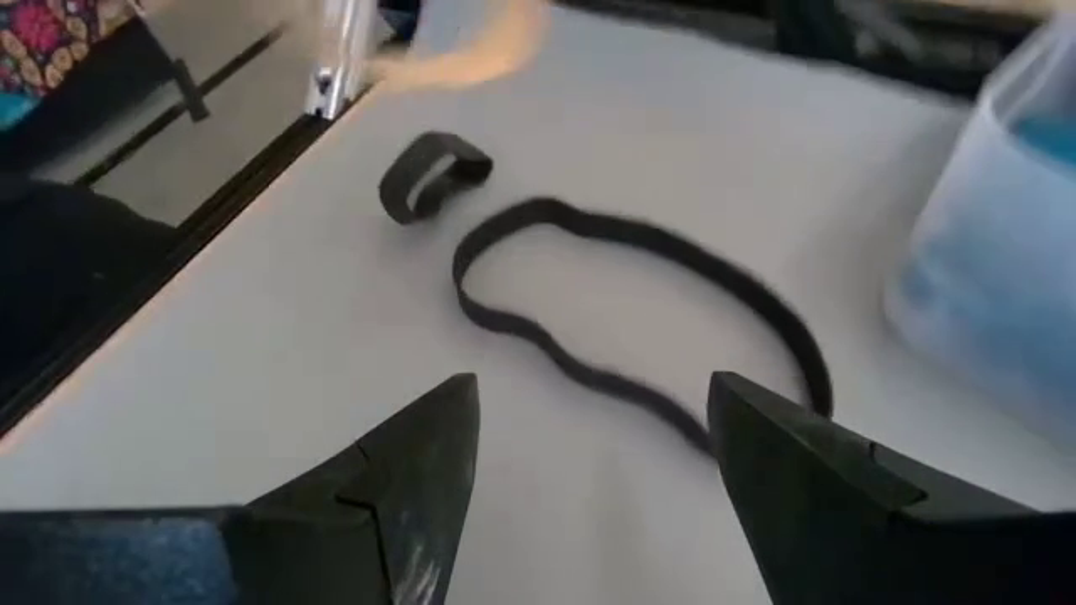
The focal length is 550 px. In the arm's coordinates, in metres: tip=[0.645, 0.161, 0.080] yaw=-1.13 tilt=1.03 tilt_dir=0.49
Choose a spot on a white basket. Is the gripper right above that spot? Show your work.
White basket: pixel (981, 293)
Spot straight below the gripper: (599, 509)
Offset right in the picture ≈ 0.120 m
Offset up in the picture ≈ 0.054 m
Picture right, in the arm's axes = (cos(yaw), sin(yaw)) = (cos(-1.13), sin(-1.13)) = (0.427, -0.904)
Picture up, in the arm's axes = (-sin(yaw), cos(yaw)) = (0.904, 0.427)
Move = offset right * picture right + offset up * picture up = 0.120 * (0.427, -0.904) + 0.054 * (0.904, 0.427) = (0.100, -0.085) m
New position = tip + move = (0.645, 0.161) + (0.100, -0.085) = (0.745, 0.076) m
Distance to move = sqrt(0.100^2 + (-0.085)^2) = 0.131 m
Lined up (within 0.02 m)? 0.131 >= 0.02, so no
